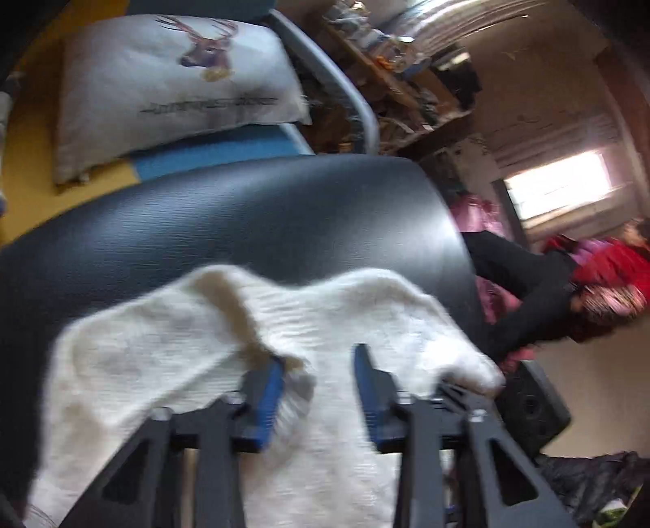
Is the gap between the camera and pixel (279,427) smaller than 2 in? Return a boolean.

false

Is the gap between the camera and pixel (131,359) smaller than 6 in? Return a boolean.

true

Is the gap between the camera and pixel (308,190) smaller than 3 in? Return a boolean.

false

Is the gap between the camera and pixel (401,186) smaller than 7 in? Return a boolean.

false

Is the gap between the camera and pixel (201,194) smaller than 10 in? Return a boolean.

true

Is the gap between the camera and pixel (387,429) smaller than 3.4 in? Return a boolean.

true

